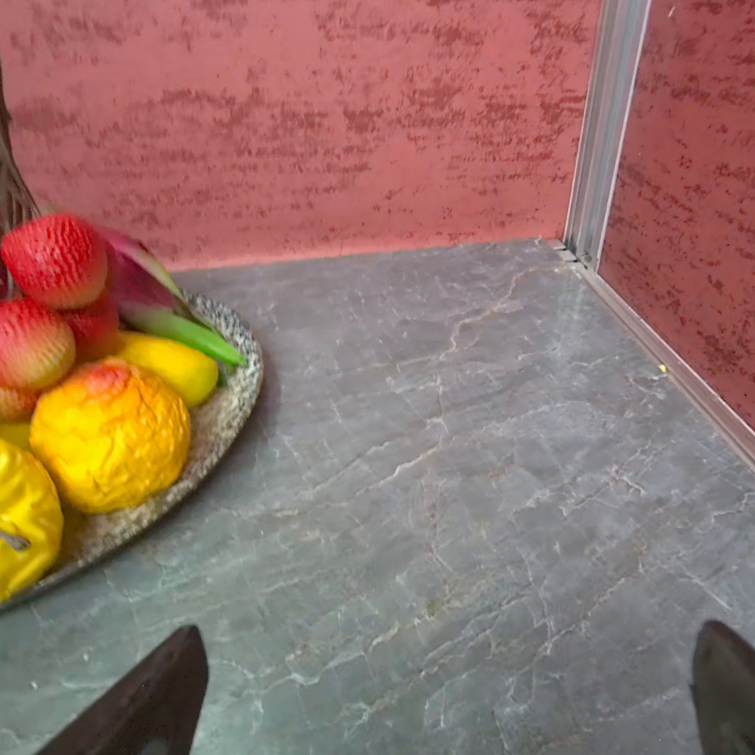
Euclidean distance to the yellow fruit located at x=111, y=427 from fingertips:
7.9 in
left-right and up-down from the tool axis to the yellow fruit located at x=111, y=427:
5.9 in left, 1.3 in down
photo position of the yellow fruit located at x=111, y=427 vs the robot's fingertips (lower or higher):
higher
